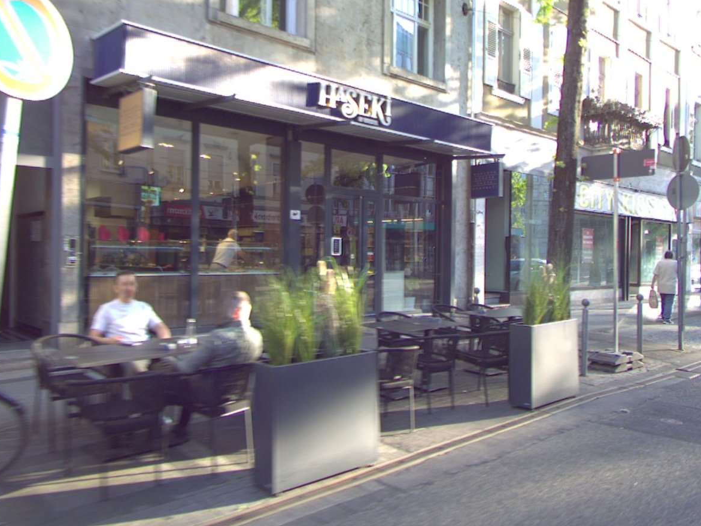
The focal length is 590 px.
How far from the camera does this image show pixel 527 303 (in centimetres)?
627

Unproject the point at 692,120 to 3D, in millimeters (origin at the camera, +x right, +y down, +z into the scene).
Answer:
(13317, -5365, 24717)

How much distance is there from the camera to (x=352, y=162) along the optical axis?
14.3 meters

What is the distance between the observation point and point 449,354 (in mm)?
8729

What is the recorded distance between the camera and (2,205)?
10.1 metres

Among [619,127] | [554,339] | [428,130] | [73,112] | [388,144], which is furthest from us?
[619,127]

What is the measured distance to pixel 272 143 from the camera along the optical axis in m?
10.8

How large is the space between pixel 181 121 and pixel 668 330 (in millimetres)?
10269

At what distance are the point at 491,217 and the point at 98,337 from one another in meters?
14.2

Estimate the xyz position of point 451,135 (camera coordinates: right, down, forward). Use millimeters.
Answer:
(1956, -2413, 11928)

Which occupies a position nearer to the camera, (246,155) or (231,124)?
(231,124)

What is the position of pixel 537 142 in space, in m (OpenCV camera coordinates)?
(4.83, -3.03, 16.04)

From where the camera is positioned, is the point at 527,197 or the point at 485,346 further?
the point at 527,197

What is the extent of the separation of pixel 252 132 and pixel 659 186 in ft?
54.9

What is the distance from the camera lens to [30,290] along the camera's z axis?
8791 mm

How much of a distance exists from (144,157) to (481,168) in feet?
23.3

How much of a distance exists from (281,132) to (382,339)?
4.70 meters

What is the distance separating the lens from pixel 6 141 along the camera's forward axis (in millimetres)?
7162

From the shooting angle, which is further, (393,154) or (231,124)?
(393,154)

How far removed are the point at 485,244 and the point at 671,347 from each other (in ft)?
15.9

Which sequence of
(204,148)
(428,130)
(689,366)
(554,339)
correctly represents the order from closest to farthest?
(554,339) → (689,366) → (204,148) → (428,130)

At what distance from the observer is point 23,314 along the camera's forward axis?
909cm

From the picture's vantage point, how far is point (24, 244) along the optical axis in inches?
356
